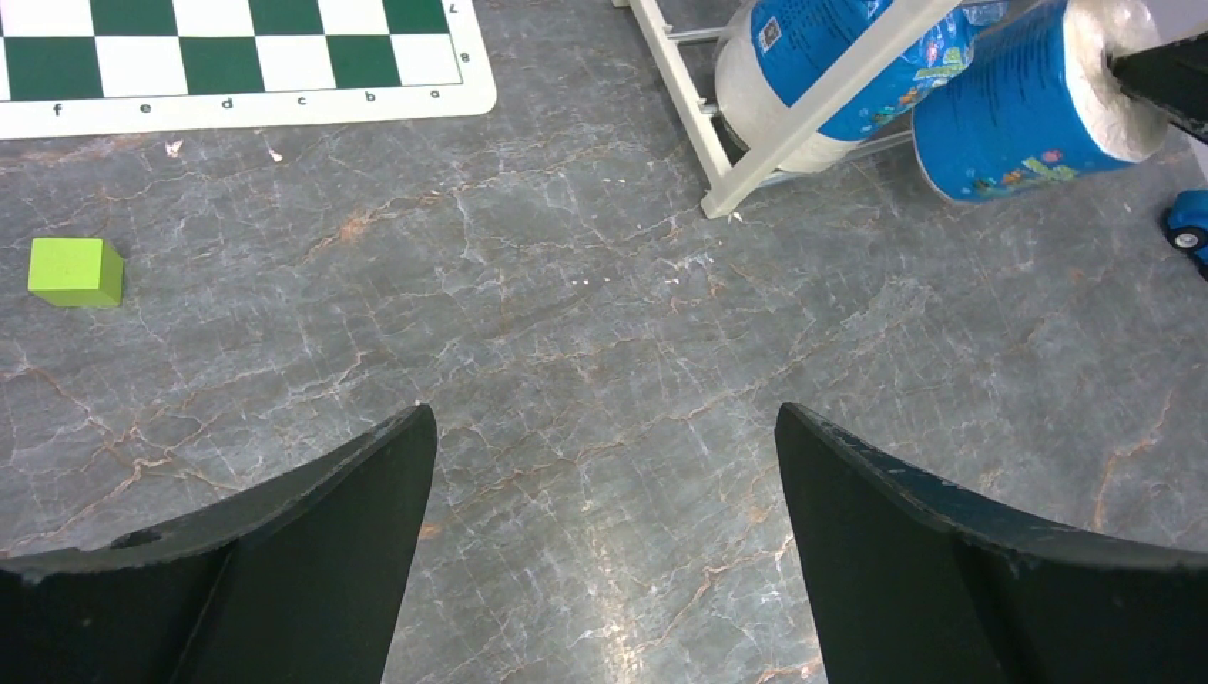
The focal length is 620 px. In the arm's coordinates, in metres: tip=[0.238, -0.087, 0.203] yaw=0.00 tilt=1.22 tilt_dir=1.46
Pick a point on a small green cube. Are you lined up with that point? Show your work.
Small green cube: at (73, 262)
Going straight down, the gripper lands at: (499, 490)
Offset right in the image ≈ -0.197 m
Offset up in the image ≈ 0.090 m
Image right, in the arm's axes = (cos(yaw), sin(yaw)) = (cos(0.00), sin(0.00)) = (1.000, 0.000)
Image up, in the arm's axes = (-sin(yaw), cos(yaw)) = (0.000, 1.000)
Move = offset right * image right + offset up * image up = -0.197 * (1.000, 0.000) + 0.090 * (0.000, 1.000) = (-0.197, 0.090) m
Goal = tip + move = (0.238, -0.087) + (-0.197, 0.090) = (0.041, 0.003) m
Length of the move = sqrt((-0.197)^2 + 0.090^2) = 0.217 m
Lined up (within 0.02 m)? 0.217 >= 0.02, so no
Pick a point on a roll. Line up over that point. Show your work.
Roll: at (1029, 124)
Going straight down, the gripper lands at: (499, 490)
Offset right in the image ≈ 0.280 m
Offset up in the image ≈ 0.206 m
Image right, in the arm's axes = (cos(yaw), sin(yaw)) = (cos(0.00), sin(0.00)) = (1.000, 0.000)
Image up, in the arm's axes = (-sin(yaw), cos(yaw)) = (0.000, 1.000)
Move = offset right * image right + offset up * image up = 0.280 * (1.000, 0.000) + 0.206 * (0.000, 1.000) = (0.280, 0.206) m
Goal = tip + move = (0.238, -0.087) + (0.280, 0.206) = (0.518, 0.119) m
Length of the move = sqrt(0.280^2 + 0.206^2) = 0.348 m
Lined up before moving (within 0.02 m)? 0.348 >= 0.02, so no
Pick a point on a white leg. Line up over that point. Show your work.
White leg: at (824, 106)
Going straight down, the gripper lands at: (499, 490)
Offset right in the image ≈ 0.134 m
Offset up in the image ≈ 0.180 m
Image right, in the arm's axes = (cos(yaw), sin(yaw)) = (cos(0.00), sin(0.00)) = (1.000, 0.000)
Image up, in the arm's axes = (-sin(yaw), cos(yaw)) = (0.000, 1.000)
Move = offset right * image right + offset up * image up = 0.134 * (1.000, 0.000) + 0.180 * (0.000, 1.000) = (0.134, 0.180) m
Goal = tip + move = (0.238, -0.087) + (0.134, 0.180) = (0.372, 0.093) m
Length of the move = sqrt(0.134^2 + 0.180^2) = 0.224 m
Lined up before moving (within 0.02 m)? 0.224 >= 0.02, so no
